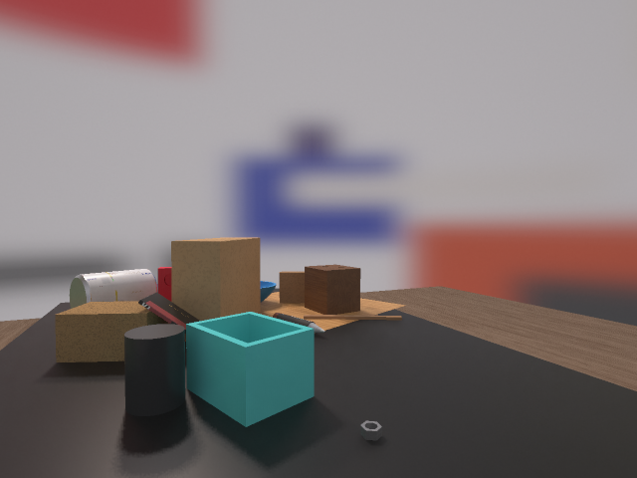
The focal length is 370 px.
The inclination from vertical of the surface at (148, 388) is 0°.
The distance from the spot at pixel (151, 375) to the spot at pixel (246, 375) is 7.8 cm.
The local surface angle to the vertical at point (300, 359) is 0°.
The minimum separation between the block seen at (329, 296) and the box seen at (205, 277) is 8.0 cm.
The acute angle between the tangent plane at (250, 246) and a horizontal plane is 90°.
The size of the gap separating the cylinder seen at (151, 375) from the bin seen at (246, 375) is 0.7 cm.
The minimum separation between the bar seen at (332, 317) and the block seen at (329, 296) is 1.2 cm.
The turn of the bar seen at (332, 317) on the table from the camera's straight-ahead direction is 87°.
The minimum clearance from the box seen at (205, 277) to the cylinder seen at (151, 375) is 14.2 cm.
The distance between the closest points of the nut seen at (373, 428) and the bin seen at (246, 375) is 6.5 cm.
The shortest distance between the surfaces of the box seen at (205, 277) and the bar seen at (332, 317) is 8.4 cm.
